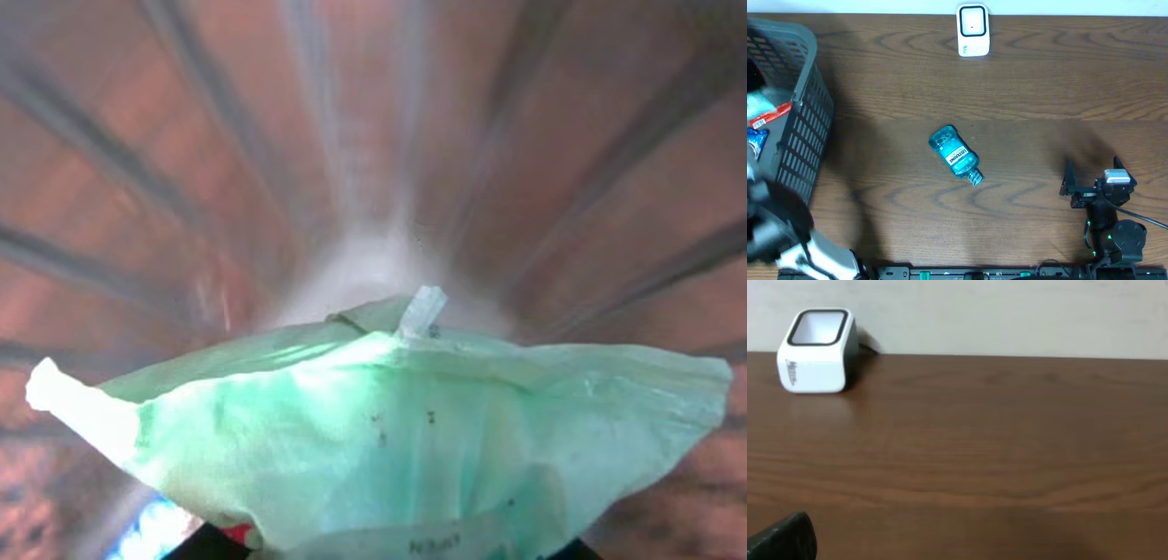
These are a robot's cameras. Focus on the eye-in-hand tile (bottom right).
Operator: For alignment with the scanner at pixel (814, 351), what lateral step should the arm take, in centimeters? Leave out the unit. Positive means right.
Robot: -22.7
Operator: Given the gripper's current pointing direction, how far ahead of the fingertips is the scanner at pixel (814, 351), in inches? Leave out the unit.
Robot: 14.8
